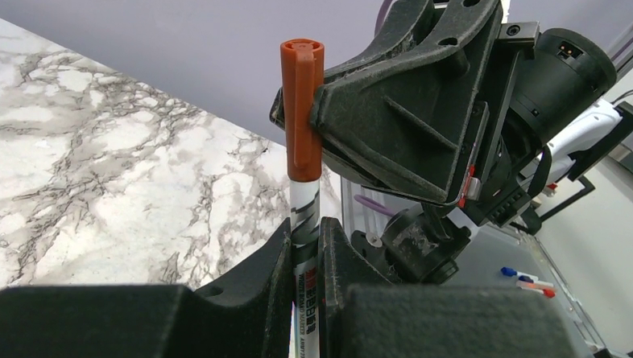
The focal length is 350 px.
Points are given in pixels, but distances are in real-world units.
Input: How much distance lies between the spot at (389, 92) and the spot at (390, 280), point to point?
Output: approx 0.334m
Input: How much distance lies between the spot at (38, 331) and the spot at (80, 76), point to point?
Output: approx 0.591m
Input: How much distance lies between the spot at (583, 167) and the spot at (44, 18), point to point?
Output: approx 0.796m
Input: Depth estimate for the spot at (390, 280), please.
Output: I'd say 0.416m.
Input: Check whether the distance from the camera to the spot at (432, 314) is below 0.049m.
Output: Yes
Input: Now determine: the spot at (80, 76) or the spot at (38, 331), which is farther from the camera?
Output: The spot at (80, 76), I'd say.
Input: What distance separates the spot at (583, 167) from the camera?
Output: It's 0.416m away.
